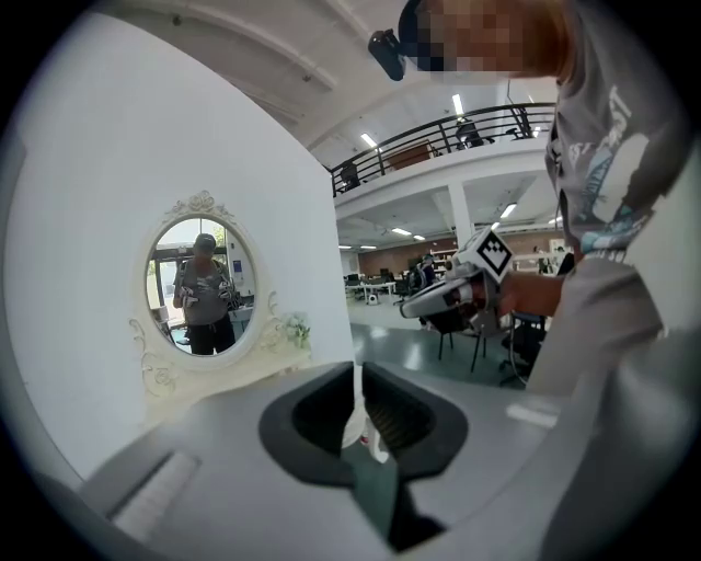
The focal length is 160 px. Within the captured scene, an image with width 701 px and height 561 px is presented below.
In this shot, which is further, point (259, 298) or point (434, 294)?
point (259, 298)

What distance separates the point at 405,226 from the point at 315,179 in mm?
4014

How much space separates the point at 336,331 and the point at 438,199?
3195 mm

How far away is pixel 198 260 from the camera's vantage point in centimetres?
51.7

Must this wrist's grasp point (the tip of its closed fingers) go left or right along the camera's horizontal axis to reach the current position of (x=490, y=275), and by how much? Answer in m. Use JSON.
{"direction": "right", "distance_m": 0.182}

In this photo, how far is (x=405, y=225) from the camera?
4.510 metres

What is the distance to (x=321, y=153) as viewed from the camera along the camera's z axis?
4582 millimetres

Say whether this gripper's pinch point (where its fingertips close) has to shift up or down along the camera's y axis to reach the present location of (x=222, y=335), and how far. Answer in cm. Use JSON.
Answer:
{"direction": "down", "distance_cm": 17.7}

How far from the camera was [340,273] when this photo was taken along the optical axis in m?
1.273

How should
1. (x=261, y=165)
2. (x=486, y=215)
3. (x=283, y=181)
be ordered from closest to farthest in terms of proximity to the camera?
(x=261, y=165), (x=283, y=181), (x=486, y=215)

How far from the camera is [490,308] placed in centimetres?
19.8

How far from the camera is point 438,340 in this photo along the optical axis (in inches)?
96.02

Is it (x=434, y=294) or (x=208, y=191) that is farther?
(x=208, y=191)

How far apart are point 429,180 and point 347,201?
173.8cm

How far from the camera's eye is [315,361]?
0.956 m

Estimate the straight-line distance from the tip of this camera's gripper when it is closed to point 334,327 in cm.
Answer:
109.2

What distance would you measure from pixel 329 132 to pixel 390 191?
2893mm

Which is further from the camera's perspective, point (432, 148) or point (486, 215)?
point (486, 215)

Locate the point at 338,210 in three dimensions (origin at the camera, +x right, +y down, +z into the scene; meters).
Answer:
(-0.309, -1.646, 3.614)

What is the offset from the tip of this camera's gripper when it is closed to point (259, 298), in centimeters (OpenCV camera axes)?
(-44.3, 2.3, 59.7)

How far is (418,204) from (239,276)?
359.8cm

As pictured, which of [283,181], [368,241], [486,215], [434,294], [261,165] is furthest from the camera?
[368,241]

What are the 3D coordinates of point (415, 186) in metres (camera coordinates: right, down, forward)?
(1.090, -1.650, 2.514)

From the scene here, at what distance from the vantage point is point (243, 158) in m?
0.626

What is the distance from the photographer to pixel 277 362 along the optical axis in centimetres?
68.7

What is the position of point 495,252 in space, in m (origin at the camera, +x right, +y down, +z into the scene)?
(0.206, -0.043, 0.192)

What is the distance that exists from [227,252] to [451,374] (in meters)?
2.203
